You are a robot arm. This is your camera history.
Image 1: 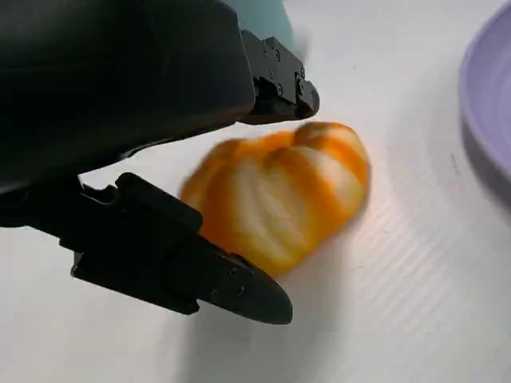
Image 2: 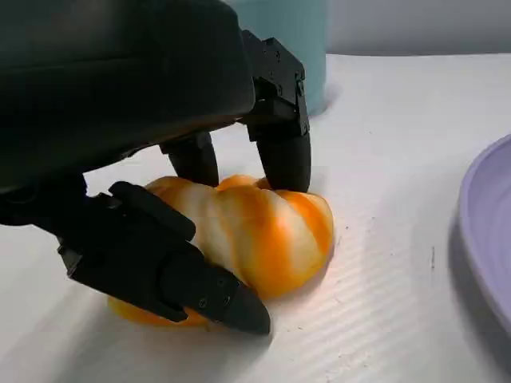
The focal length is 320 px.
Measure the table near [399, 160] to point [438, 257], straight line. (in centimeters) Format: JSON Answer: {"value_cm": 7.2}
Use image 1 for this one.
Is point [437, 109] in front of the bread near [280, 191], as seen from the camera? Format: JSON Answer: {"value": false}
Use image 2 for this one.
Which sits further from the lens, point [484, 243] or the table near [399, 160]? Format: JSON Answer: {"value": "table near [399, 160]"}
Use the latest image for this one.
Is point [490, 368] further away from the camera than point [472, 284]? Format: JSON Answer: {"value": false}
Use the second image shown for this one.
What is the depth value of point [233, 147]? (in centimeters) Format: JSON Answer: {"value_cm": 23.9}
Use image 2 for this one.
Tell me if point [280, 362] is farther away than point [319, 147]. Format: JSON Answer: {"value": false}
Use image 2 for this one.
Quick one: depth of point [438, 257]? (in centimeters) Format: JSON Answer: {"value_cm": 13.5}
